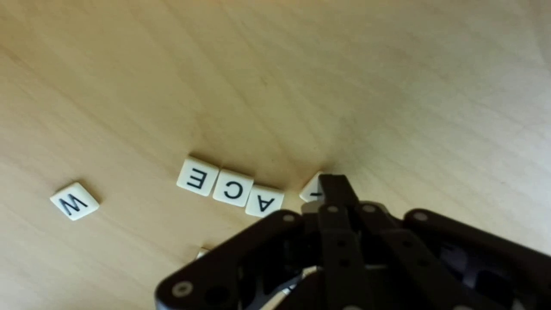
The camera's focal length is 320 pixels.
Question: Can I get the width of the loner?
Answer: 19 mm

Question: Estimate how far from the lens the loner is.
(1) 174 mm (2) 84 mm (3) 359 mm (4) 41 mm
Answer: (1) 174 mm

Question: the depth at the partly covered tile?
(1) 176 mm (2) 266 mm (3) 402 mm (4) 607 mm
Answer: (1) 176 mm

